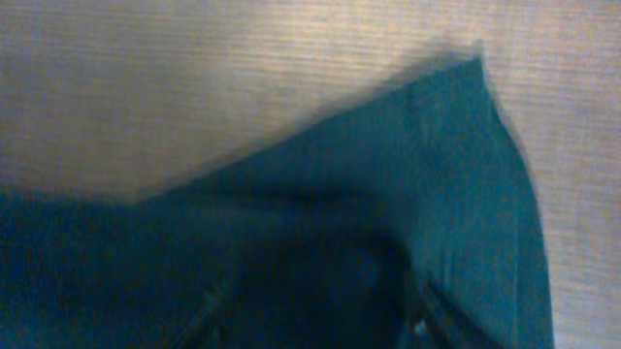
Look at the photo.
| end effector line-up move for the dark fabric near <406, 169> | right: 3.3 cm and up: 2.8 cm |
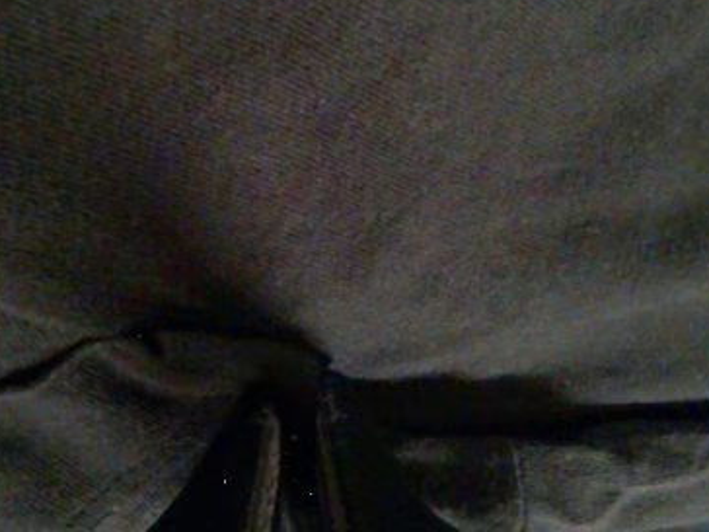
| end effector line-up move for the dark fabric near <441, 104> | right: 2.1 cm and up: 4.1 cm |
